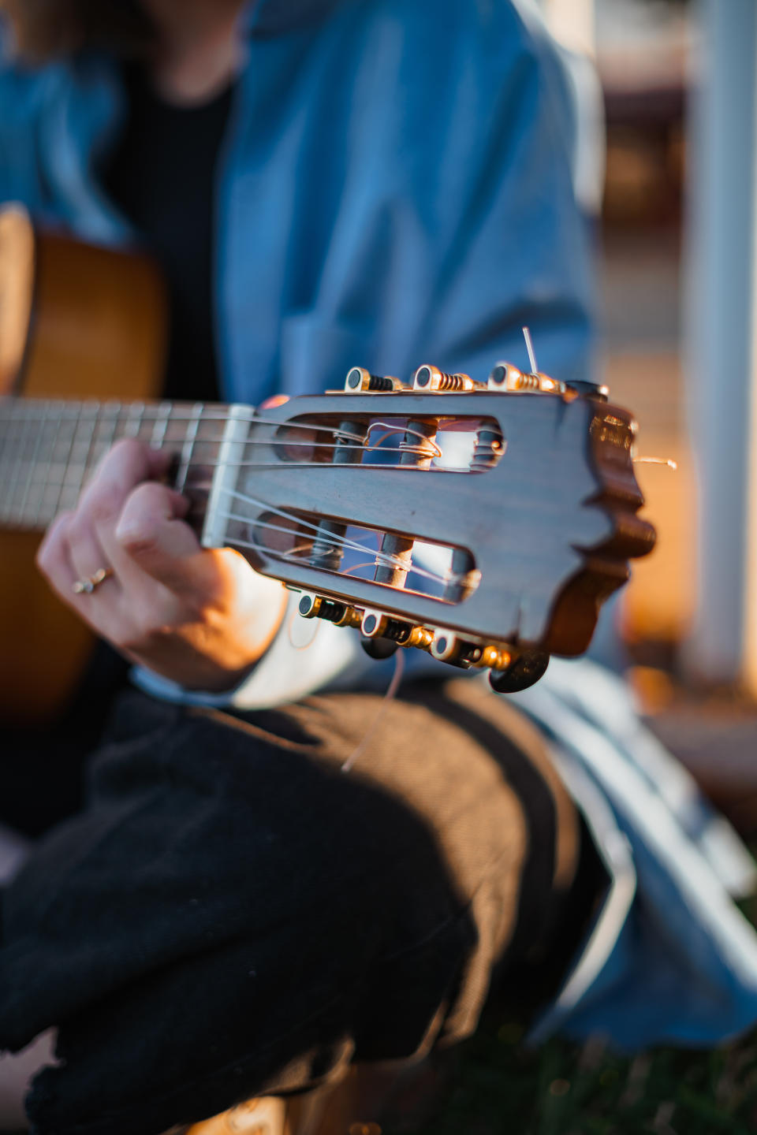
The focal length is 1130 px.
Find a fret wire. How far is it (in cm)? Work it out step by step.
Pixel: (33, 459)
Opposite edges: (20, 515), (46, 402)
Apparent size = √((46 − 20)² + (515 − 402)²) = 116 px
True size ≈ 5.4 cm
Depth = focal length × true size / apparent size = 1130 × 5.4 / 116 = 52.6 cm
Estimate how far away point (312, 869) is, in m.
0.36
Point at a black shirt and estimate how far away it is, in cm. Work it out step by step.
Pixel: (175, 217)
Opposite edges: (141, 69), (198, 399)
Apparent size = √((198 − 141)² + (399 − 69)²) = 335 px
True size ≈ 19.2 cm
Depth = focal length × true size / apparent size = 1130 × 19.2 / 335 = 64.8 cm
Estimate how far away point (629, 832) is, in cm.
45.6
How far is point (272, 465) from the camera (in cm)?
33.9
